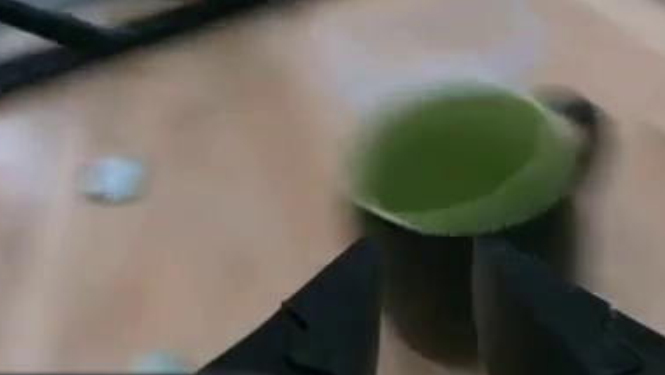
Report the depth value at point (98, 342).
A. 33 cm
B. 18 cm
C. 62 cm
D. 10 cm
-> A.
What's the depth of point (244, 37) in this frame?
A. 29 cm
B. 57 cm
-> B.
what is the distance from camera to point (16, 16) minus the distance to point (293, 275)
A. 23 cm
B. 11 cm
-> A.
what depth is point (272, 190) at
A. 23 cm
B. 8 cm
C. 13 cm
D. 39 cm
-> D.
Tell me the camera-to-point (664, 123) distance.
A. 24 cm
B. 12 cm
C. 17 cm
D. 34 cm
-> D.
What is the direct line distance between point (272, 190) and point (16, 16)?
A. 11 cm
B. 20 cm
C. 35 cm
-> C.
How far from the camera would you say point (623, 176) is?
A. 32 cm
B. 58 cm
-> A.
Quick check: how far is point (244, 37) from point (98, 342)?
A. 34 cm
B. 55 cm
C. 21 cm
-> A.
